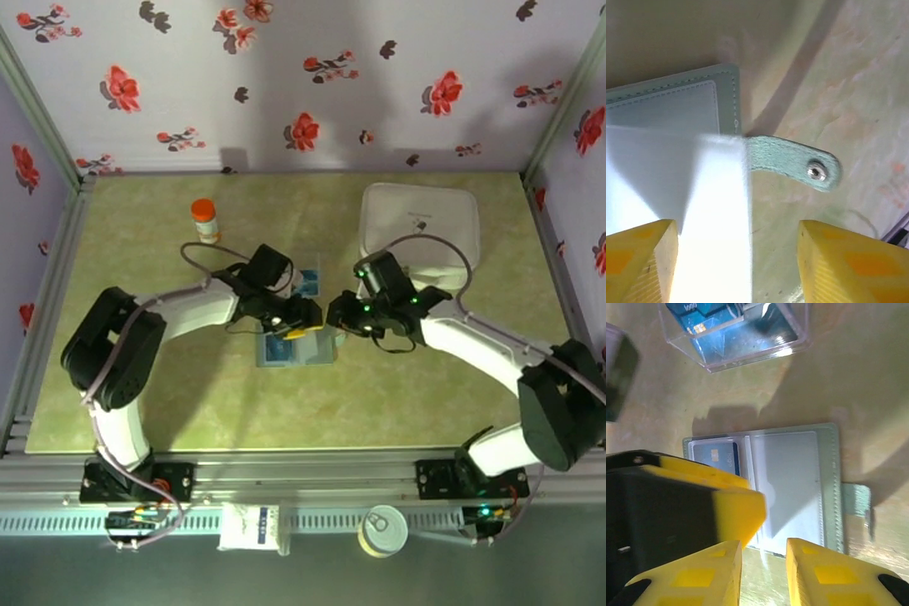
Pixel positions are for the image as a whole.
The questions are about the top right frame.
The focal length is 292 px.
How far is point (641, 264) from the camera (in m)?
0.064
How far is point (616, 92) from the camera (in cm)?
9.8
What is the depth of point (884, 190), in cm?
33.5
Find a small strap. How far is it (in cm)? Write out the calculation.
Pixel: (792, 161)
Edge pixels: (748, 149), (840, 176)
Apparent size = sqrt((840 - 748)**2 + (176 - 149)**2) = 96 px
Real size ~ 4.8 cm
Distance = focal length * real size / apparent size = 292 * 4.8 / 96 = 14.6 cm
